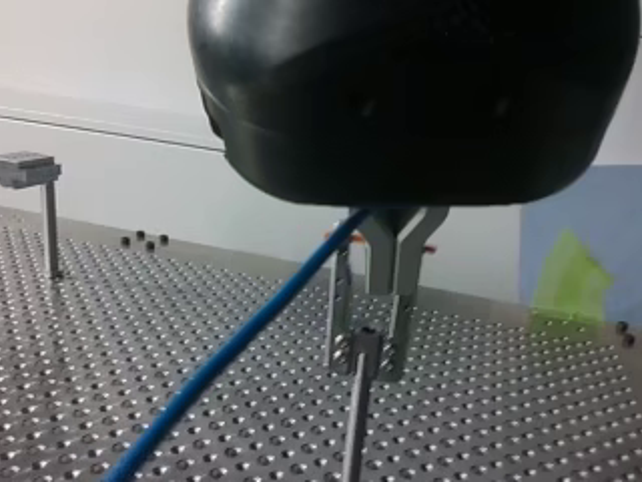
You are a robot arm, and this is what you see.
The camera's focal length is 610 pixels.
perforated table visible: Yes
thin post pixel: column 354, row 430
